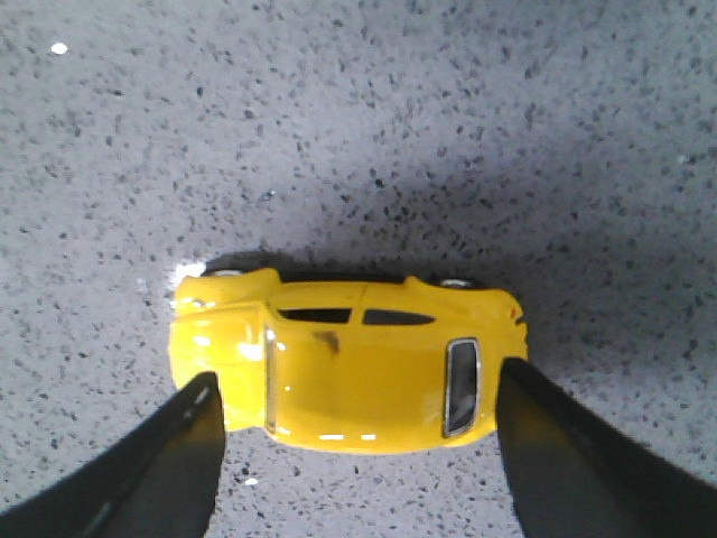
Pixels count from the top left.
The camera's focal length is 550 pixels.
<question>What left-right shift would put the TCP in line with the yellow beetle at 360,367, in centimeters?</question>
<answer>left 0.2 centimeters</answer>
